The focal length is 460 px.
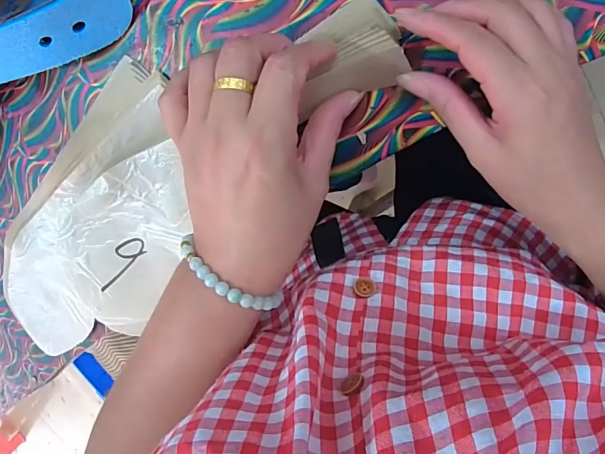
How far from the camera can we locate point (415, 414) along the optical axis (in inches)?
6.35

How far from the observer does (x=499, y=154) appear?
211 millimetres

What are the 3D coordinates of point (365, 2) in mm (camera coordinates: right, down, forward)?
(31, -130, 237)

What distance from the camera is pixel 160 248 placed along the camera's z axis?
32.1 cm

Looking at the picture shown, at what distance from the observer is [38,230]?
36.2 cm

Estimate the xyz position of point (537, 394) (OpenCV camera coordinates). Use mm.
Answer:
(83, 59, 138)

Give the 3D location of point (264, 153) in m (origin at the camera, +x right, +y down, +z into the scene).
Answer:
(-0.017, -0.033, 0.203)

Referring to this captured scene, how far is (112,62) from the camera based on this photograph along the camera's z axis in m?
0.297

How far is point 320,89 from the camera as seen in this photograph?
0.248m

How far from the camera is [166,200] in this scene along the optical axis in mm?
304

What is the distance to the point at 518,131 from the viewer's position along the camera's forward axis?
0.193 m

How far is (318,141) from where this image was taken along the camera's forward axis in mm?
244
